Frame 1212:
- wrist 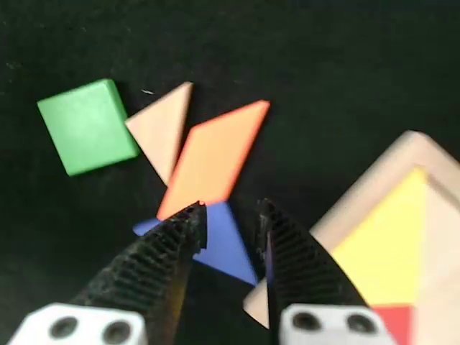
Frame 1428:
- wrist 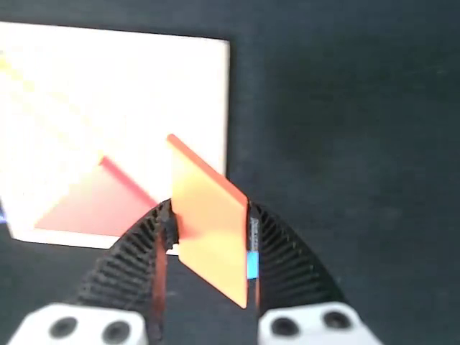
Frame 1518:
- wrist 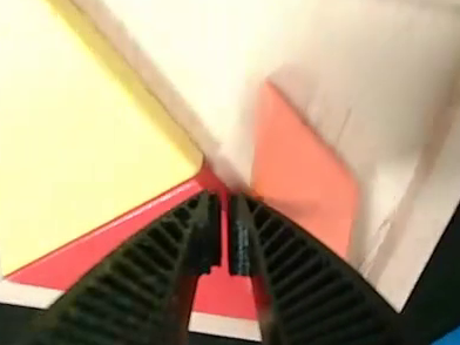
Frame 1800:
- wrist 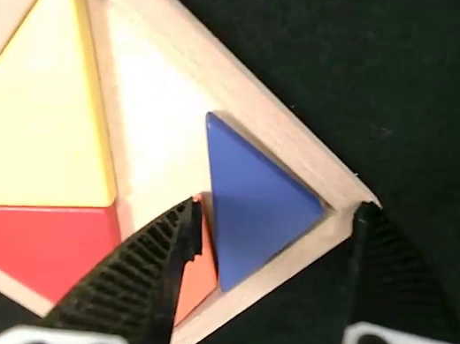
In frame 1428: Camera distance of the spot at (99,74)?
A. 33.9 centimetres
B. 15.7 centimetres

B

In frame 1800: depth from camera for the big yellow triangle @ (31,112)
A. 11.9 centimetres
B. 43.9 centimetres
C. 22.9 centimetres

A

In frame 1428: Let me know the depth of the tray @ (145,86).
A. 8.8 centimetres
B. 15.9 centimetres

B

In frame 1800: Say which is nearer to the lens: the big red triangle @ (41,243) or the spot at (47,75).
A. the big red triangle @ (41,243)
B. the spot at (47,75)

B

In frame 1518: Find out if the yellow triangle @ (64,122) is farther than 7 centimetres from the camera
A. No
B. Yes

B

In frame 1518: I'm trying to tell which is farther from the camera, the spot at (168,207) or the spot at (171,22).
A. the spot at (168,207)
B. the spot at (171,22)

A

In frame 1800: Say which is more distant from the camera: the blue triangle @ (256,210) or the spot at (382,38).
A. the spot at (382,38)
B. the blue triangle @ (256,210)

B

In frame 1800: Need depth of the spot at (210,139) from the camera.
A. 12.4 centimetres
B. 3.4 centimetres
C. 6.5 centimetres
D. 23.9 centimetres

A

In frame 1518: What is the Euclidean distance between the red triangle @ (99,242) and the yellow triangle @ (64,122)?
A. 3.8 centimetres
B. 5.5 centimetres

A

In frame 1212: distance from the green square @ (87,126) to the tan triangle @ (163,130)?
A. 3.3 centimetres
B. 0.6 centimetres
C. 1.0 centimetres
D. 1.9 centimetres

A

